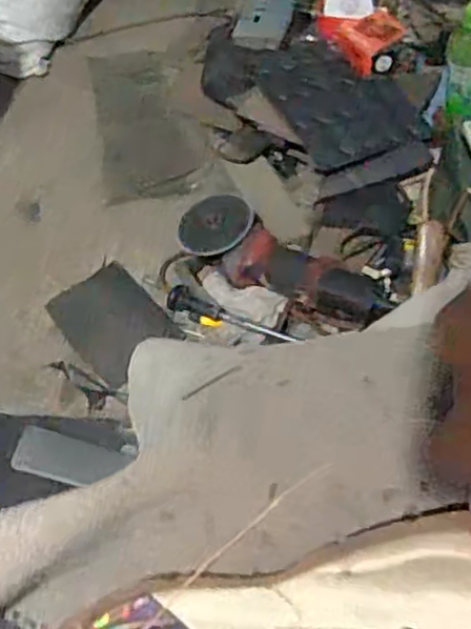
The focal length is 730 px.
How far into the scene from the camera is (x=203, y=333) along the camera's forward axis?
86.1 centimetres

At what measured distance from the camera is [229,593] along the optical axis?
0.325 metres

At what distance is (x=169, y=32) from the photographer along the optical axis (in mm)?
1154

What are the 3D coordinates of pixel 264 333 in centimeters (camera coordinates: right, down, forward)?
(3.3, 2.1, 83.5)

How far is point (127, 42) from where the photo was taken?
1.155 meters

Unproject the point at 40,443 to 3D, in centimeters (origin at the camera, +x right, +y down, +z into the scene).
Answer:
(-20.4, 13.3, 77.4)

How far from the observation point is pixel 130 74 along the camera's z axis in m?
1.097

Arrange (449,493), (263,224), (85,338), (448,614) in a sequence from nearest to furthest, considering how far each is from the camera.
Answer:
(448,614)
(449,493)
(85,338)
(263,224)

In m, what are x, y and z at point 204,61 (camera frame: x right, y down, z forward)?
(-0.047, -0.385, 1.101)

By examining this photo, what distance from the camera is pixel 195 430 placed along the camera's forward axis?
1.116 feet

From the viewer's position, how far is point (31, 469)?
2.508 feet

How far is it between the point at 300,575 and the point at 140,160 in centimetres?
76.6

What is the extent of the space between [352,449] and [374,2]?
92.8 cm

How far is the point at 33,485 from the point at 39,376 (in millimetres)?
131

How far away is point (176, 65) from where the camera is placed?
110.0cm

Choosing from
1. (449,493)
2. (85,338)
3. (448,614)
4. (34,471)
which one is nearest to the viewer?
(448,614)

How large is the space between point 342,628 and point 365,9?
0.998 meters

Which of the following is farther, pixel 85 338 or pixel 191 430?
pixel 85 338

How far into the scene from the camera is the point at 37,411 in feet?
2.679

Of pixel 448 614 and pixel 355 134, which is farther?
pixel 355 134

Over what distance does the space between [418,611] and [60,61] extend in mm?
1051

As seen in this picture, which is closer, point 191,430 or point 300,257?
point 191,430

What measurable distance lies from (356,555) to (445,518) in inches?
1.54
